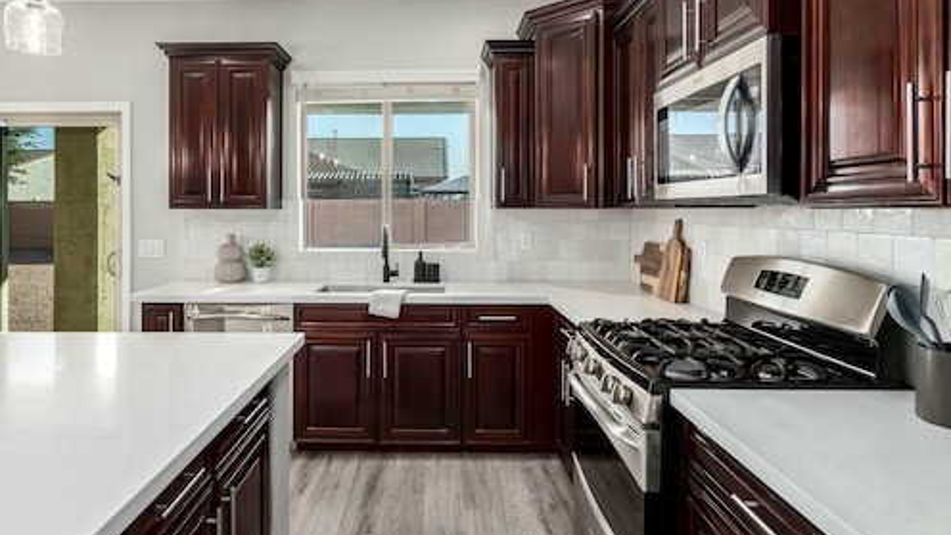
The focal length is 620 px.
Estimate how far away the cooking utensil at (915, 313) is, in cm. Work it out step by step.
Endpoints: (893, 285), (933, 348)
Actual size ≈ 16.5 cm
Size in pixels = √((933 − 893)² + (348 − 285)²) = 75 px
Distance from the camera = focal length × actual size ÷ size in pixels = 620 × 16.5 ÷ 75 = 136.4 cm
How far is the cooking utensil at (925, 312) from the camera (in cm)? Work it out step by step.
Endpoints: (920, 274), (936, 348)
Actual size ≈ 16.8 cm
Size in pixels = √((936 − 920)² + (348 − 274)²) = 76 px
Distance from the camera = focal length × actual size ÷ size in pixels = 620 × 16.8 ÷ 76 = 137.1 cm
